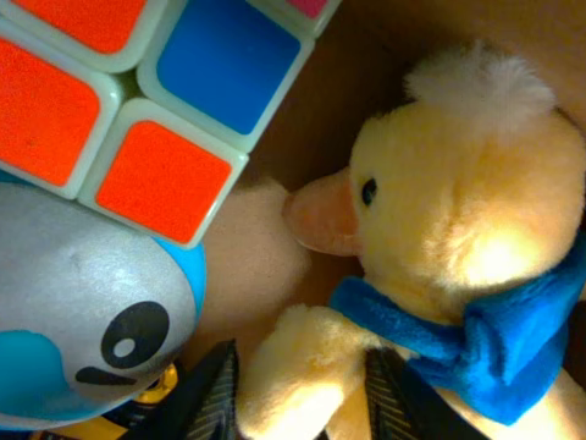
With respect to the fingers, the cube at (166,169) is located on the left.
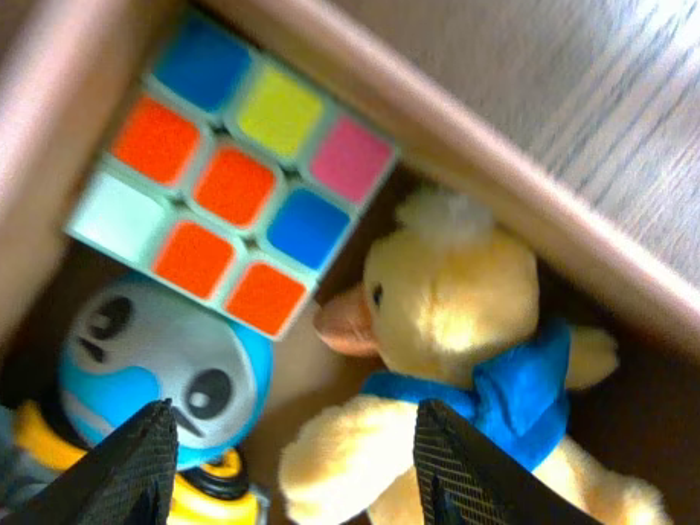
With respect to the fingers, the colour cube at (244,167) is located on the left.
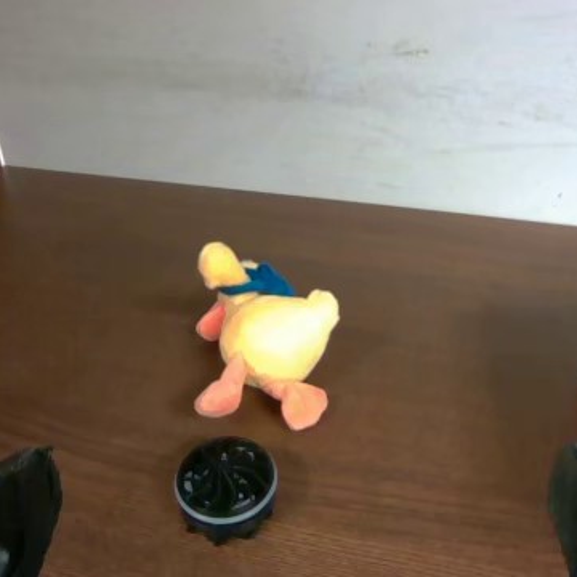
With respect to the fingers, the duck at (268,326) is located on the left.
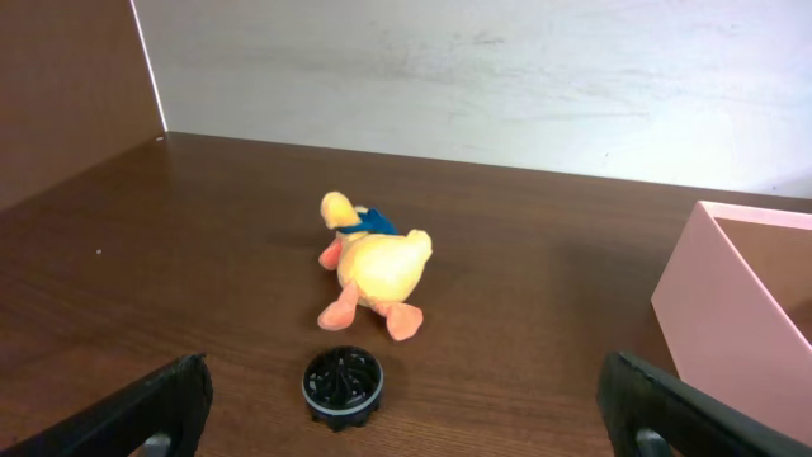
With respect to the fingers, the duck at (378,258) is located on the left.
